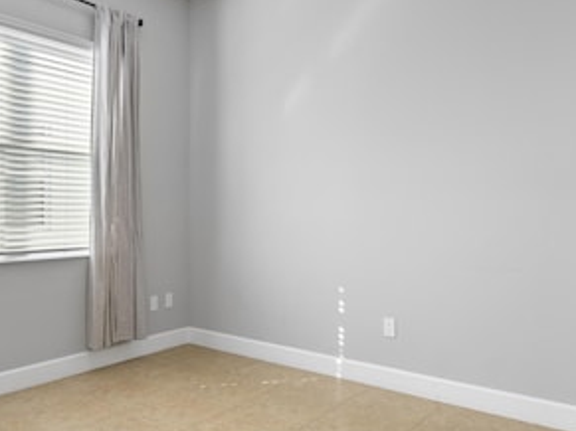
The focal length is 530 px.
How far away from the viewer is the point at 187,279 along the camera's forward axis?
4.33 metres

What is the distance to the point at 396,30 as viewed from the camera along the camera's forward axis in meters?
3.36

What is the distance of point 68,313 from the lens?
3.39 meters

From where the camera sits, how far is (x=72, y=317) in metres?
3.41

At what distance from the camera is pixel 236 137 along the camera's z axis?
4.08 meters

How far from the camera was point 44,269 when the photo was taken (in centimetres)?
326

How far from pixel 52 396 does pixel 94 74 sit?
2117 millimetres

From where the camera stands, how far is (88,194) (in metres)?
3.53

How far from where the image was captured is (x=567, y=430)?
283 centimetres

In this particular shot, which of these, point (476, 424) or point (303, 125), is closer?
point (476, 424)

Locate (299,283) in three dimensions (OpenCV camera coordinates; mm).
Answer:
(57, 476, 3771)

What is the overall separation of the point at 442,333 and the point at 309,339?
0.91 m

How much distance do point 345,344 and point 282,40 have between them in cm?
217

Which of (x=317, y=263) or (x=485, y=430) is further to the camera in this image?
(x=317, y=263)

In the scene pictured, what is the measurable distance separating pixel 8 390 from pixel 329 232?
7.37 feet

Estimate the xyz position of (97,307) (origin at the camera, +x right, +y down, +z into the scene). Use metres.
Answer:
(-1.31, 0.62, 3.48)

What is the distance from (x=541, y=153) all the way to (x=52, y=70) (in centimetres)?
292

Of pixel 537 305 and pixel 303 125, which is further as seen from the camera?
pixel 303 125

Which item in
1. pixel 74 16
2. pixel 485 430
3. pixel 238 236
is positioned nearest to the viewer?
pixel 485 430

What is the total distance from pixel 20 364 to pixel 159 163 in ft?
5.82

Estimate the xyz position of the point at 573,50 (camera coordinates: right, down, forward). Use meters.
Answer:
(1.39, -0.83, 2.84)

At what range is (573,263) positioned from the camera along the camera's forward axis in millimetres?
2851

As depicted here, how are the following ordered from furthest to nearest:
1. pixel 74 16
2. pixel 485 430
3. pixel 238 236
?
1. pixel 238 236
2. pixel 74 16
3. pixel 485 430
